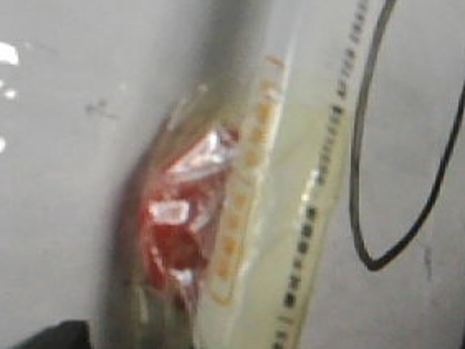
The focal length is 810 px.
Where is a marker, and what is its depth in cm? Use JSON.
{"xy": [283, 184], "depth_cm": 11.3}
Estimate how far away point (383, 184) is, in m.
0.162
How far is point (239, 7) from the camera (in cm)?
13.3
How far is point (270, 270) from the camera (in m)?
0.114
